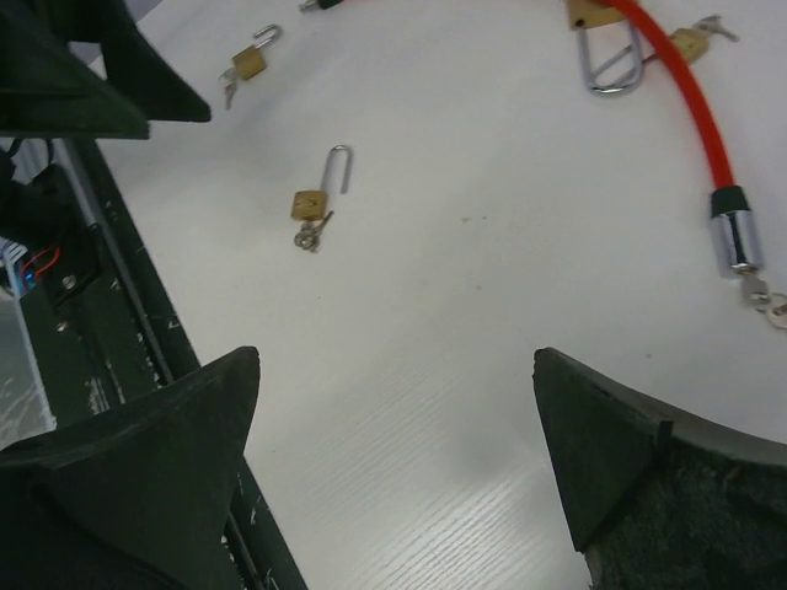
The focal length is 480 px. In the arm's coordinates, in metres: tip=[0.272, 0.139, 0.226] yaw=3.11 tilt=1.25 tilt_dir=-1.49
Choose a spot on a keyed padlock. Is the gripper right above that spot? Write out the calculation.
Keyed padlock: pixel (310, 203)
Spot straight below the gripper: (492, 429)
Error right in the picture ≈ -0.152 m
Error up in the picture ≈ 0.204 m
Picture right, in the arm's axes = (cos(yaw), sin(yaw)) = (cos(3.11), sin(3.11)) = (-1.000, 0.032)
Picture up, in the arm's axes = (-sin(yaw), cos(yaw)) = (-0.032, -1.000)
Move = error right × picture right + error up × picture up = -0.152 × (-1.000, 0.032) + 0.204 × (-0.032, -1.000) = (0.145, -0.209) m
Target = tip + move = (0.272, 0.139) + (0.145, -0.209) = (0.417, -0.070) m
Length of the move = √(0.145² + (-0.209)²) = 0.254 m
Lined up (within 0.02 m)? 0.254 ≥ 0.02, so no
